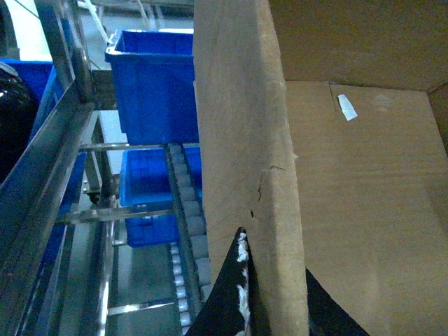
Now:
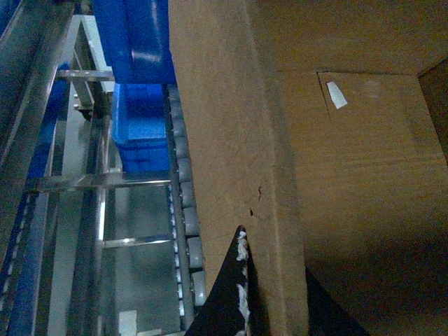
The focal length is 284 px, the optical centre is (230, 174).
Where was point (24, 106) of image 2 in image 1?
[58, 162]
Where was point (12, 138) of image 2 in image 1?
[49, 181]
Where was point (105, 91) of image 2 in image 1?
[112, 173]
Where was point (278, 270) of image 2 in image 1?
on the gripper
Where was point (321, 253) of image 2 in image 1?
hidden
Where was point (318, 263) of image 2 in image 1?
hidden
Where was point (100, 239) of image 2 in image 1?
[104, 304]
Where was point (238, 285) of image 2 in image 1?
on the gripper
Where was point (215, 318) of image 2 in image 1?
on the gripper
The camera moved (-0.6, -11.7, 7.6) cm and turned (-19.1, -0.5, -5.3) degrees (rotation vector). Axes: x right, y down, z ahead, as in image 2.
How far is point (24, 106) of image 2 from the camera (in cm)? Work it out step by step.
In image 1: (58, 162)
Lens distortion: small
Corrected for the turn = (58, 162) rotated by (19.1, 0.5, 5.3) degrees = (54, 45)
Disparity in y = 45 - 106 = -61 px
Pixels from centre = 45 - 174 = -129 px
Depth = (focal length * move down - pixels from centre * move ahead) / disparity = (284 * (-11.7) - (-129) * 7.6) / (-61) = (-3322.8 - (-980.4)) / (-61) = -2342.4 / (-61) = 38.4 cm
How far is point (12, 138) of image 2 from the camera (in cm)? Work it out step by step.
In image 1: (49, 181)
Lens distortion: small
Corrected for the turn = (49, 181) rotated by (19.1, 0.5, 5.3) degrees = (47, 66)
Disparity in y = 66 - 138 = -72 px
Pixels from centre = 66 - 174 = -108 px
Depth = (focal length * move down - pixels from centre * move ahead) / disparity = (284 * (-11.7) - (-108) * 7.6) / (-72) = (-3322.8 - (-820.8)) / (-72) = -2502 / (-72) = 34.8 cm
